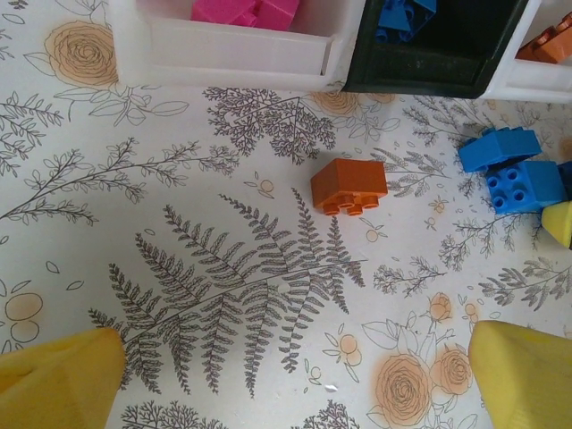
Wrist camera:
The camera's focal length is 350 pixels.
loose orange brick (x, y)	(349, 187)
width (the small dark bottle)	No small dark bottle in view
